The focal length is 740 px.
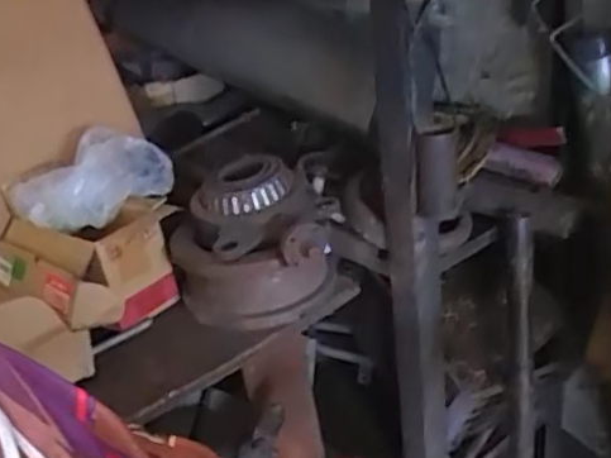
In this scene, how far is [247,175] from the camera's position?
0.993 meters

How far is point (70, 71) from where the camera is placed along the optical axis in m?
1.087

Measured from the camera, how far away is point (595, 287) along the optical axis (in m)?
1.107

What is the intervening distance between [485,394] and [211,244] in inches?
18.95

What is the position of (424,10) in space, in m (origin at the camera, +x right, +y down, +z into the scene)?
(0.136, -0.249, 0.838)

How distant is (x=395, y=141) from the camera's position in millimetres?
927

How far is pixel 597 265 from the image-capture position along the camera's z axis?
107.6cm

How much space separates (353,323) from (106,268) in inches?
21.85

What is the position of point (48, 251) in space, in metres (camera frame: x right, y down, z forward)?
(-0.334, 0.029, 0.963)

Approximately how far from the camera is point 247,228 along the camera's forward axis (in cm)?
95.5

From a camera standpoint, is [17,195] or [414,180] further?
[17,195]

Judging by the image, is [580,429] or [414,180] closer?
[414,180]

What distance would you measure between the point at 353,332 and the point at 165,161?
0.529 meters

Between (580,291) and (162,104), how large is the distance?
0.890m

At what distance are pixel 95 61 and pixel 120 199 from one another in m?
0.214

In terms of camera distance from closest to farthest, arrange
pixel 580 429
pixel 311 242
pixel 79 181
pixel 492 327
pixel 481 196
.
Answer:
1. pixel 311 242
2. pixel 79 181
3. pixel 481 196
4. pixel 492 327
5. pixel 580 429

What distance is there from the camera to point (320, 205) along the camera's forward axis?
1.007 metres

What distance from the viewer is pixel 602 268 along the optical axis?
1.075 meters

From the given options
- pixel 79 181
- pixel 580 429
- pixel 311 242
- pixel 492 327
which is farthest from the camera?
pixel 580 429

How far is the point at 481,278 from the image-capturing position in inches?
48.82

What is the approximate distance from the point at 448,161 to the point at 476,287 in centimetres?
42.7

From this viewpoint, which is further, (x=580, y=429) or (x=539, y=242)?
(x=580, y=429)

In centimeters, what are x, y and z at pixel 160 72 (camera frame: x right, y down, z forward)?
(-32.4, -34.8, 164.6)
